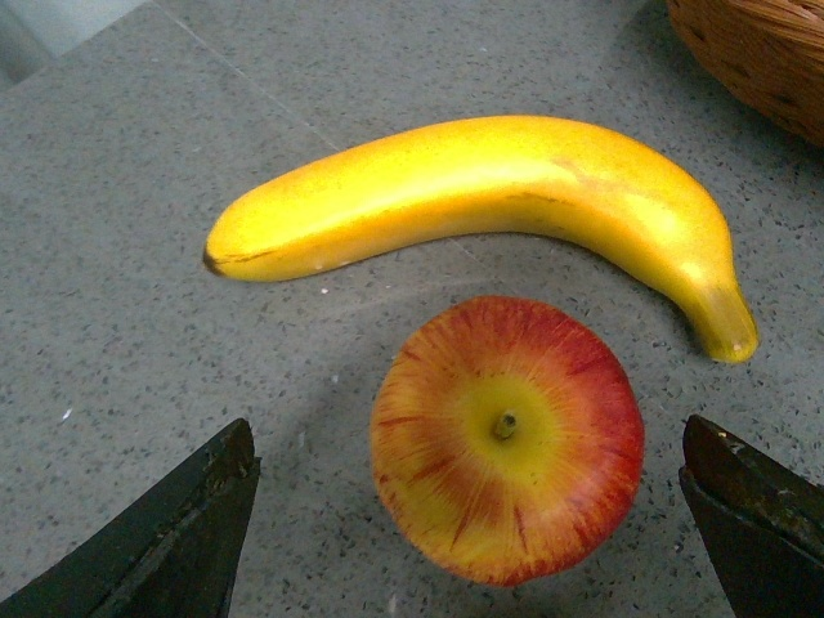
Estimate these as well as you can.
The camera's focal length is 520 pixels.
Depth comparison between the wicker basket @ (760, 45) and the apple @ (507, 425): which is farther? wicker basket
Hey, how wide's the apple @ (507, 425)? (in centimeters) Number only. 6.0
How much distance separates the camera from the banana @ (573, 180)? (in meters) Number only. 0.168
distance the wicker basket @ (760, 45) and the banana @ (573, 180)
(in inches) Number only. 2.9
